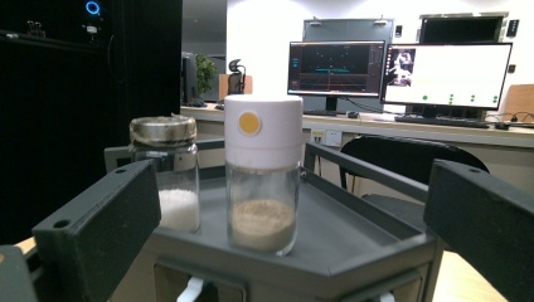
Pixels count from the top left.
Which side of the metal lid near 164,130 is the midpoint between the metal lid near 164,130 and the tall white cap near 265,135, left or right?
Answer:
right
If a gripper meant to grasp the rightmost of the tall white cap near 265,135 or the metal lid near 164,130 in the image slipped onto the other one, which did it end up grasping?
Answer:
the metal lid
